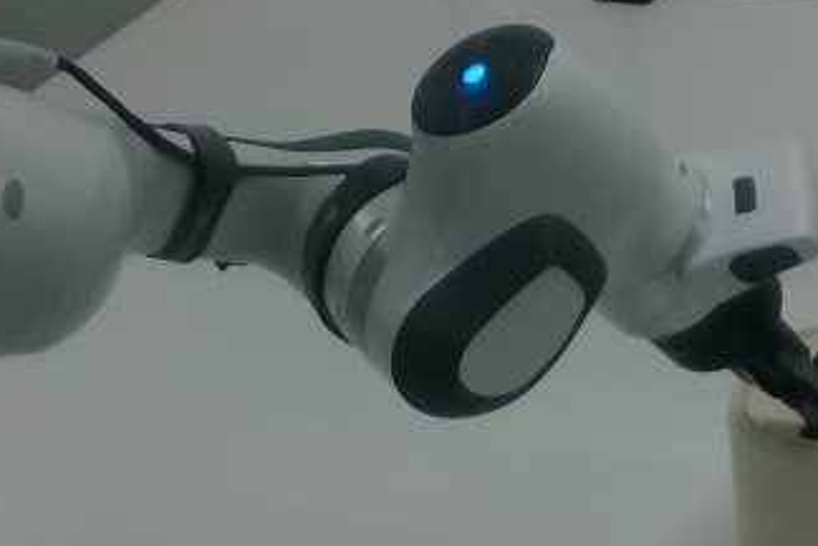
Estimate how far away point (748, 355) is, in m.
0.80
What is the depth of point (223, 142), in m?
0.73
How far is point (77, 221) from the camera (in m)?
0.57
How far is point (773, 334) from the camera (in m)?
0.80
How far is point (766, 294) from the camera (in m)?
0.79
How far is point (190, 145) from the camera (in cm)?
71.4
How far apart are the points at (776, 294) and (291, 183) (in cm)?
25.9
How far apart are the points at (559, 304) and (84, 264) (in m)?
0.22
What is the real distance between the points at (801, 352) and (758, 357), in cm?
2.3
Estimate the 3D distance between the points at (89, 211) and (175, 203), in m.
0.14
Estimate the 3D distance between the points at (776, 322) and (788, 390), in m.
0.07
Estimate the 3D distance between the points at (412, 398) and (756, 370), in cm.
22.4
